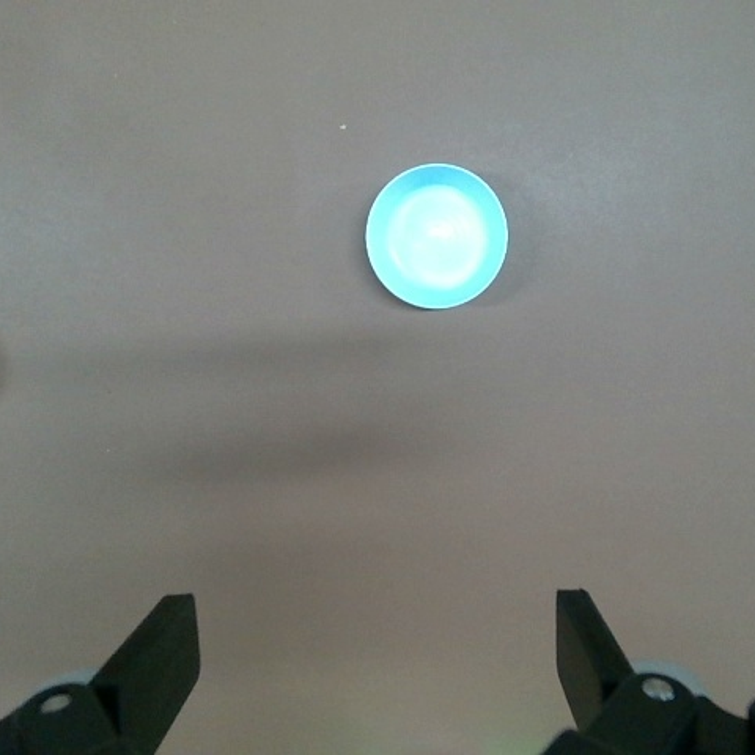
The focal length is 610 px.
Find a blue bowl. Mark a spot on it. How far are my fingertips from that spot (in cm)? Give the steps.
Where the fingertips would meet: at (377, 601), depth ≈ 16.4 cm
Blue bowl: at (436, 235), depth ≈ 54.9 cm
Forward = object depth − fingertip depth = 54.9 − 16.4 = 38.5 cm
Right of the fingertips ≈ 2.8 cm
Down from the fingertips ≈ -19.0 cm
Straight-line distance = √(forward² + right² + down²) = √(38.5² + 2.8² + (-19.0)²) = 43.0 cm
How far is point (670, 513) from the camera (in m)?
0.594
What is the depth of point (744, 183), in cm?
53.3
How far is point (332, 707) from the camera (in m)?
0.648
